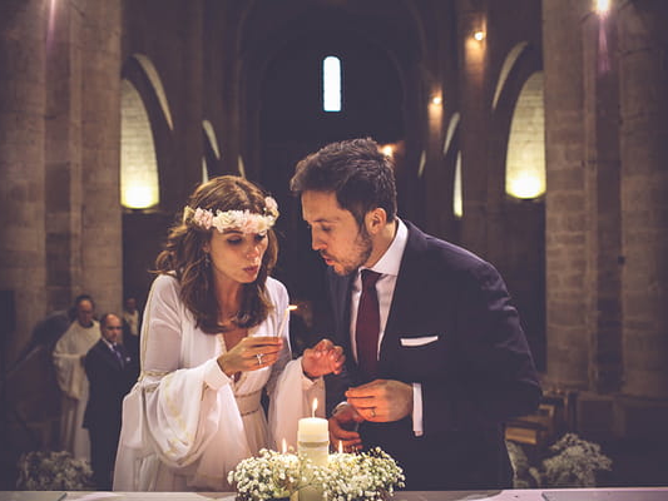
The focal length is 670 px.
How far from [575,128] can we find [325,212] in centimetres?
677

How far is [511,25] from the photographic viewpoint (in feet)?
40.2

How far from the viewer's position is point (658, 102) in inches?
274

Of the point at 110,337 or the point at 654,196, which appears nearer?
the point at 110,337

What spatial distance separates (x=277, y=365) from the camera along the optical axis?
266 centimetres

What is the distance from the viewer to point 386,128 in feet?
92.7

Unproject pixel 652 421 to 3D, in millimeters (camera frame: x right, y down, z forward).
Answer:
(3299, 1773, 7005)

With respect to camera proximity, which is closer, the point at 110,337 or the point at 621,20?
the point at 110,337

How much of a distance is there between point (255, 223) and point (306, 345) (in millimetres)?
4393

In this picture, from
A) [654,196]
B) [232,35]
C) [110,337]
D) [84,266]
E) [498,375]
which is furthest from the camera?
[232,35]

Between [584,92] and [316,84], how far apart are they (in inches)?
834

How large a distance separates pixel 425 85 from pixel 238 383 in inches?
822

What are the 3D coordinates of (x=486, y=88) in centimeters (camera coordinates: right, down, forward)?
(310, -329, 1363)

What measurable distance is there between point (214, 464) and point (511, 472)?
3.46 ft

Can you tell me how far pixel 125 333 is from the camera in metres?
10.5

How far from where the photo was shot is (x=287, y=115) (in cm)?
2803

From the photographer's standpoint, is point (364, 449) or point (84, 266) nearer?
point (364, 449)

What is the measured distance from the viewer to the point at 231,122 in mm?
21024

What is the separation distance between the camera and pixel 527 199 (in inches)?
526

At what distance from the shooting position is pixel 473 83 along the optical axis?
14187mm

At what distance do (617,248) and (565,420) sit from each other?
2.07 m

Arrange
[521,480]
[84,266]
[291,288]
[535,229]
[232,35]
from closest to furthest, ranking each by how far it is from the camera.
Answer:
[521,480], [84,266], [535,229], [232,35], [291,288]

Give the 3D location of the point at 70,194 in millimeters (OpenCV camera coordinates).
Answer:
(-2979, -631, 7530)
